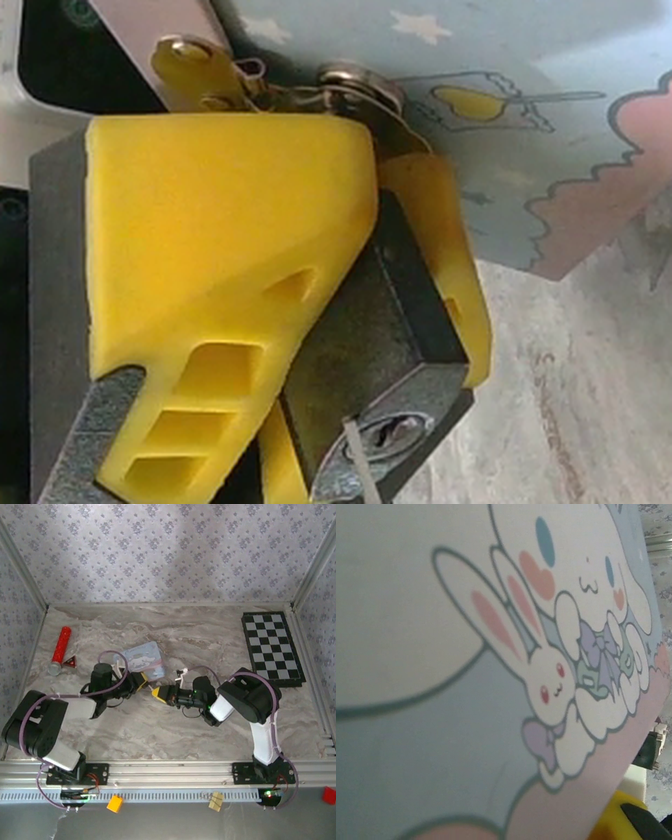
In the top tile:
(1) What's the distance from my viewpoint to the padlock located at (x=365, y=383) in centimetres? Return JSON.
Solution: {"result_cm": 10.1}
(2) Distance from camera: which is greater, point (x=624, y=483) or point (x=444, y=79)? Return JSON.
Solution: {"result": "point (x=624, y=483)"}
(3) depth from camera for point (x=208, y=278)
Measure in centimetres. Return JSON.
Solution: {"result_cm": 9.9}
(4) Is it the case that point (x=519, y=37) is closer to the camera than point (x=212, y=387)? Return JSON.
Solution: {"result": true}
